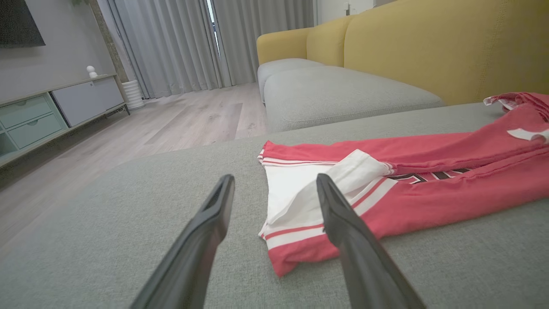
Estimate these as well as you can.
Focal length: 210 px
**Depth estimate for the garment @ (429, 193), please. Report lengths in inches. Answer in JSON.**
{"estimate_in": 8.3}

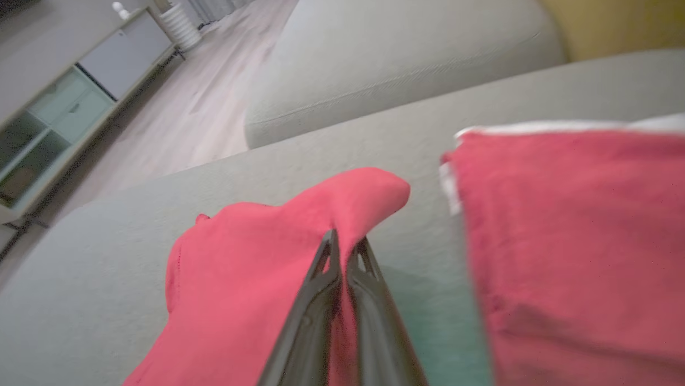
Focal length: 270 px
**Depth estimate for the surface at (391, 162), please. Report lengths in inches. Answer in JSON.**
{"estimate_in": 9.9}

